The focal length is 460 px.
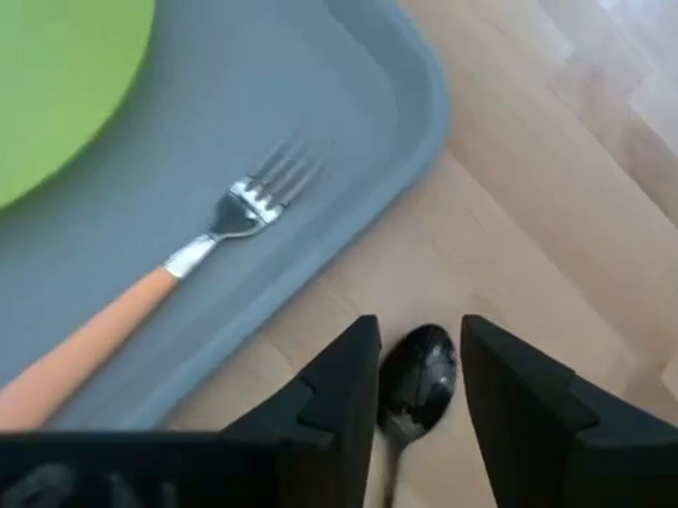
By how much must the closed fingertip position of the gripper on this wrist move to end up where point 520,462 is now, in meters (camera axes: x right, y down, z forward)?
(0.007, 0.015, -0.037)

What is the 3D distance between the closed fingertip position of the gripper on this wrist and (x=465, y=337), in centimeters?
1.1

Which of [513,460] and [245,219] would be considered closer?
[513,460]

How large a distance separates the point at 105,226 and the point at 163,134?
0.050 meters

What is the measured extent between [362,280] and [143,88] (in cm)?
13.7

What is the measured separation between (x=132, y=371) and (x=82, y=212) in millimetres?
71

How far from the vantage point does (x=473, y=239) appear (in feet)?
0.790

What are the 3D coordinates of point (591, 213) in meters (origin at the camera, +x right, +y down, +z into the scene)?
(0.153, -0.025, 0.263)

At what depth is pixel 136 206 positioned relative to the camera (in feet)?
0.688

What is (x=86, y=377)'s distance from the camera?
0.184 metres

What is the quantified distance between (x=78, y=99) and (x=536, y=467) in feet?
0.708

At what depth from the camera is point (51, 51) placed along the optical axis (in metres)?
0.210

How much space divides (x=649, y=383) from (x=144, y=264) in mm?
268

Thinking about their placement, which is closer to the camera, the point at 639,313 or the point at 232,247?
the point at 232,247

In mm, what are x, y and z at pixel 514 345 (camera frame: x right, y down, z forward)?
(34, 17, 85)

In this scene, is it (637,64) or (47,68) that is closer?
(47,68)

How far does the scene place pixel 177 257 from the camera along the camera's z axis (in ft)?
0.672

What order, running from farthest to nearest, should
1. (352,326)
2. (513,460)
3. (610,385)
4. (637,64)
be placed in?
(637,64), (610,385), (352,326), (513,460)

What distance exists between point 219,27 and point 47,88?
86 mm

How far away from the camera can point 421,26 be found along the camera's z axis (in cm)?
27.2

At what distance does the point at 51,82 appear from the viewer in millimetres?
204

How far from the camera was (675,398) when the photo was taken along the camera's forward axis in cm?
24.1

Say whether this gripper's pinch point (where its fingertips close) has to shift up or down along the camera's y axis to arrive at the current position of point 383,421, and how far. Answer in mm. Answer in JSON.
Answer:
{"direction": "down", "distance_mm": 55}

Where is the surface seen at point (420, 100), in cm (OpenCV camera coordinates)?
(4.3, -8.0, 23.6)

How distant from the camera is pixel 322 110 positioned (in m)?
0.241

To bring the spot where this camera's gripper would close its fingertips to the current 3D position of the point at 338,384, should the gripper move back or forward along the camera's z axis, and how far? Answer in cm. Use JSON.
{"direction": "back", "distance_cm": 3.9}

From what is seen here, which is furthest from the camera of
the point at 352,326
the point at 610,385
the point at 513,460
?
the point at 610,385
